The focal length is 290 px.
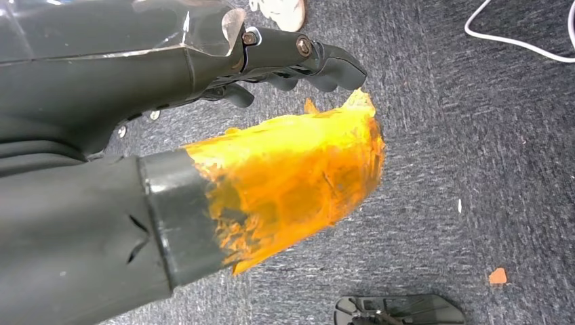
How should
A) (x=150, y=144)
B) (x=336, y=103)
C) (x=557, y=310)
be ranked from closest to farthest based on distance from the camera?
1. (x=557, y=310)
2. (x=336, y=103)
3. (x=150, y=144)

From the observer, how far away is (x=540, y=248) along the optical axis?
0.461 meters

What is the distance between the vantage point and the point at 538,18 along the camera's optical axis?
52.8 cm

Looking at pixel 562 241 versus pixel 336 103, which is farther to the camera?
pixel 336 103

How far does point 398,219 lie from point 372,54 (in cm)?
37.9

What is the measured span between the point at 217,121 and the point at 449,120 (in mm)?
607

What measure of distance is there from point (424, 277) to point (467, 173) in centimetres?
20.8

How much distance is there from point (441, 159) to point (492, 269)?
0.207 meters

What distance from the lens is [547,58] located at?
1.667 ft

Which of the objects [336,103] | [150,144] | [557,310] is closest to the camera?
[557,310]

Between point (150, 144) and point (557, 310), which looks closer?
point (557, 310)

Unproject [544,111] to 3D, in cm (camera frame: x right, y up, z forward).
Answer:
(43.7, 9.2, 49.3)

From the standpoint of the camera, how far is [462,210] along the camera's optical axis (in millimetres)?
525

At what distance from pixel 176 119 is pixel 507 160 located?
88.9 cm

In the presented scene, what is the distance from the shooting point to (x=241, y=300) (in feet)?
2.372

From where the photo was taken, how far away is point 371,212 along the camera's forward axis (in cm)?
60.8

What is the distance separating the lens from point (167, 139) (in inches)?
37.96

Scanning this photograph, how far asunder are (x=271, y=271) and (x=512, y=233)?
19.16 inches

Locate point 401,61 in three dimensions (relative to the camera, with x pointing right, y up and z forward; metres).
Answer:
(0.247, 0.229, 0.639)

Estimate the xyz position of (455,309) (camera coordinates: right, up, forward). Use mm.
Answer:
(286, -247, 495)

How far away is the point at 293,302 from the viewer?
0.654 metres

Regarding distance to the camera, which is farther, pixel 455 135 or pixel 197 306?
pixel 197 306

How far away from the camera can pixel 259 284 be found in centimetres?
70.6
